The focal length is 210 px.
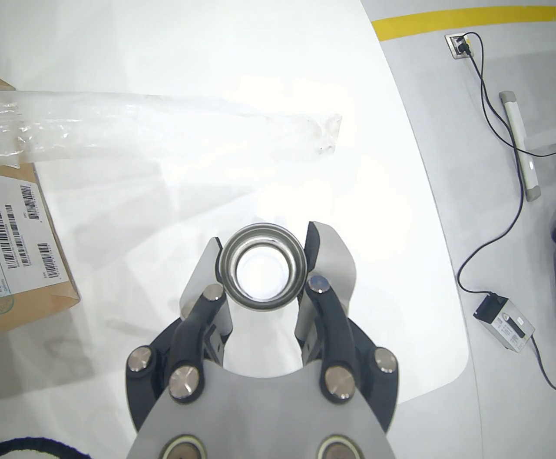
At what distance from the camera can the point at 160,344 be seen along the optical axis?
0.076m

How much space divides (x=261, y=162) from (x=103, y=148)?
0.151 meters

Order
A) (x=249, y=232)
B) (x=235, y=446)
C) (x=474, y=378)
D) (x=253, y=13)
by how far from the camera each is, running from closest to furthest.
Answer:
(x=235, y=446)
(x=249, y=232)
(x=253, y=13)
(x=474, y=378)

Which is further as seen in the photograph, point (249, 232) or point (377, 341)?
point (377, 341)

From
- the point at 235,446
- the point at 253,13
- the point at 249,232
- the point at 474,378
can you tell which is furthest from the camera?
the point at 474,378

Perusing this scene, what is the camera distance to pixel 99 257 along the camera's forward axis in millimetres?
199

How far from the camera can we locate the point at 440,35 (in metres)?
0.805

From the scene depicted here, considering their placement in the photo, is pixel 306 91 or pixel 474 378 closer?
pixel 306 91

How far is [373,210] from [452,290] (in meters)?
0.114

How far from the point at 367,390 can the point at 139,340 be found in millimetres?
216

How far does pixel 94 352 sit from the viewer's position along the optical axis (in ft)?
0.664

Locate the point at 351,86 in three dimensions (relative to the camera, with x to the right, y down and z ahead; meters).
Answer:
(0.079, -0.140, 0.191)

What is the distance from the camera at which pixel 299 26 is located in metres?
0.188

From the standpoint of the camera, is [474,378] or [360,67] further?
[474,378]

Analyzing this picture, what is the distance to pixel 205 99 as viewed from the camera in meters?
0.192

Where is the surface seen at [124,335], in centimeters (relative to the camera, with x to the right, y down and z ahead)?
(-14.0, 9.9, 20.2)

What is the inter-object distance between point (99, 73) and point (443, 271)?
39.0 cm

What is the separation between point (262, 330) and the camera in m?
0.201

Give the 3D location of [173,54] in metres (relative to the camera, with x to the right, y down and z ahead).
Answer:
(-0.091, -0.172, 0.190)

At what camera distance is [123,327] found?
0.661 feet

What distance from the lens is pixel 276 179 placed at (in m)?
0.195

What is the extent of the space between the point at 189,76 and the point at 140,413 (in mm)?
243

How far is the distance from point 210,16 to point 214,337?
277 mm
